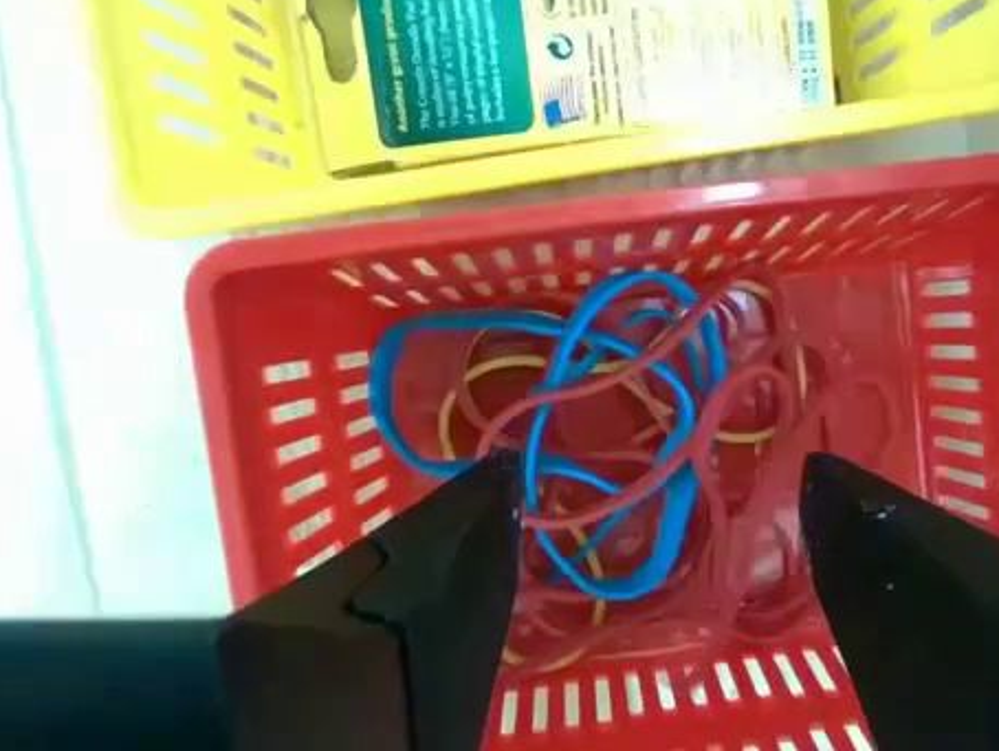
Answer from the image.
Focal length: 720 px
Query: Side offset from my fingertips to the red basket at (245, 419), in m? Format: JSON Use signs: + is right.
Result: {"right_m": -0.067}
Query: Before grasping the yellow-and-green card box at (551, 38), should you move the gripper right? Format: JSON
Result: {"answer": false}
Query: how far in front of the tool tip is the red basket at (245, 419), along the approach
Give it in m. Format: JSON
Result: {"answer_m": 0.007}
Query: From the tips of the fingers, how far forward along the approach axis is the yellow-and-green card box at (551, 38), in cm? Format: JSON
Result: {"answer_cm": 6.8}
